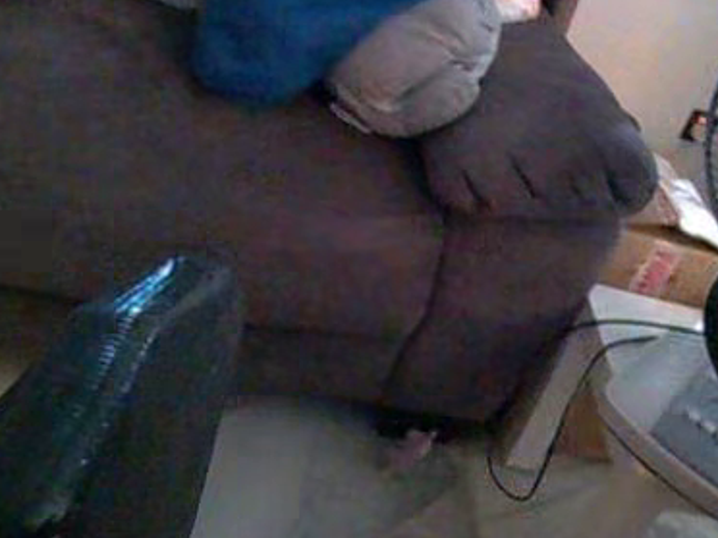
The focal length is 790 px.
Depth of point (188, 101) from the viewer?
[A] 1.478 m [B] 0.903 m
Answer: B
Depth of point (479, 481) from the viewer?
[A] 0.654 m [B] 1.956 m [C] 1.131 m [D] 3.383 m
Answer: C
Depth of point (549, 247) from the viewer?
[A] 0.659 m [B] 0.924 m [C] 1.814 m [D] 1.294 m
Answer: B
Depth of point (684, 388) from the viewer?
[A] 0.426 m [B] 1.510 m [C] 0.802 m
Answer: C
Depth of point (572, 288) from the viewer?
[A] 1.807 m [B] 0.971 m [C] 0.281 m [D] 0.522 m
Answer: B
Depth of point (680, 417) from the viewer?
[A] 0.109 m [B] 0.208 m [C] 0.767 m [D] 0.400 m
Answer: C
